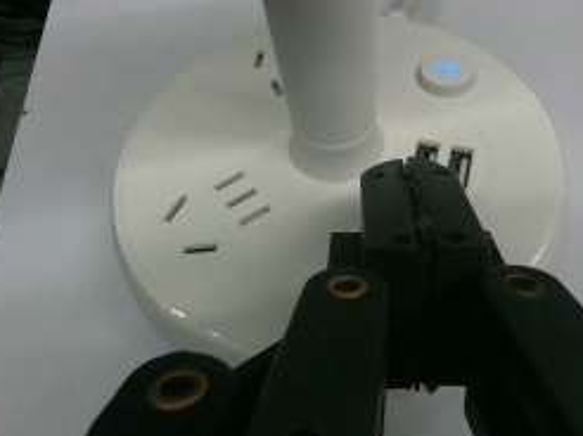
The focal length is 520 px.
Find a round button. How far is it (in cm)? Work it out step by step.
Location: (449, 74)
Endpoints: (418, 74), (475, 74)
Size in the image = 475 - 418 = 57 px
Actual size ~ 1.6 cm
Distance = focal length * actual size / size in the image = 520 * 1.6 / 57 = 14.6 cm
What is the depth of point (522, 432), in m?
0.06
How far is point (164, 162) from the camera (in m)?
0.13
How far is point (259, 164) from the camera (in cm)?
13.1
